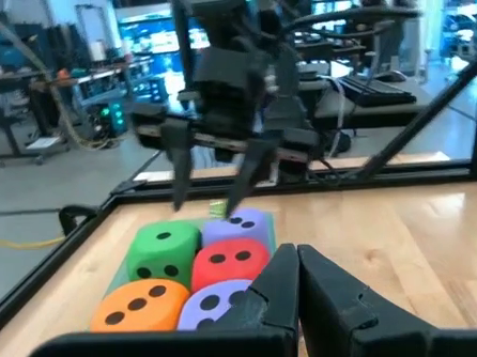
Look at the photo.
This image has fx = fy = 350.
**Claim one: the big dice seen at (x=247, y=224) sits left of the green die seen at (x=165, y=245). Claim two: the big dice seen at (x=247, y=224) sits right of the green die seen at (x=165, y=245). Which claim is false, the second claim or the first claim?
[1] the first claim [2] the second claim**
1

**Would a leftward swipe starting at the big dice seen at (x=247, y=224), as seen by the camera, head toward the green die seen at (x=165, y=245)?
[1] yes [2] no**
1

